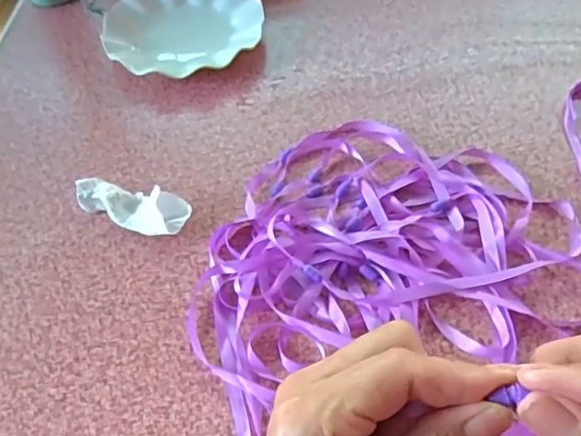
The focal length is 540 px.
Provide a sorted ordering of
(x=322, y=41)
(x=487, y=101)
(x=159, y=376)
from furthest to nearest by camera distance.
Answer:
(x=322, y=41) > (x=487, y=101) > (x=159, y=376)

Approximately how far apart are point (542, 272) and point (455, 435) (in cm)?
28.1

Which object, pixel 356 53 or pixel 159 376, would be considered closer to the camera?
pixel 159 376

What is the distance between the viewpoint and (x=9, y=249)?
459mm

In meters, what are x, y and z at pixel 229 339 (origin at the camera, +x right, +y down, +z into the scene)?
(-0.047, 0.093, 0.405)

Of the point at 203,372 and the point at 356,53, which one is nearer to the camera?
the point at 203,372

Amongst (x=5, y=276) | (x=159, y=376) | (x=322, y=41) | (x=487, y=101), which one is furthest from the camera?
(x=322, y=41)

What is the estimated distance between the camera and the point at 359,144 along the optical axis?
52.6cm

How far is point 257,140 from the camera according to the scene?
1.743 feet

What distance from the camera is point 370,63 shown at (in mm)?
597

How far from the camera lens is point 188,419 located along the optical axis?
0.371m

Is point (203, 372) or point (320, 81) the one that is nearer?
point (203, 372)

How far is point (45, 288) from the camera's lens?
43.6 cm

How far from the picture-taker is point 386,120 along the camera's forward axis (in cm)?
54.2

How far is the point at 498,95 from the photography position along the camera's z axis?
56.2cm

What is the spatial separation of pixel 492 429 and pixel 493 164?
0.352 m

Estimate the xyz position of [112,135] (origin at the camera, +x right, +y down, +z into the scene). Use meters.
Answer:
(-0.180, -0.083, 0.541)

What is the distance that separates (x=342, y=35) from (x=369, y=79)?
8.5 cm

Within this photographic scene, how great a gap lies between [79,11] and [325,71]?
331 mm

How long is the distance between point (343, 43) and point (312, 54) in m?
0.040

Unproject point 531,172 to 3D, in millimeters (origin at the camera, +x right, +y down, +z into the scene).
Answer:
(219, -41, 500)

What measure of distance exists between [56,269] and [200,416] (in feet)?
0.591

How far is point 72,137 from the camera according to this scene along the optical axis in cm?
54.0
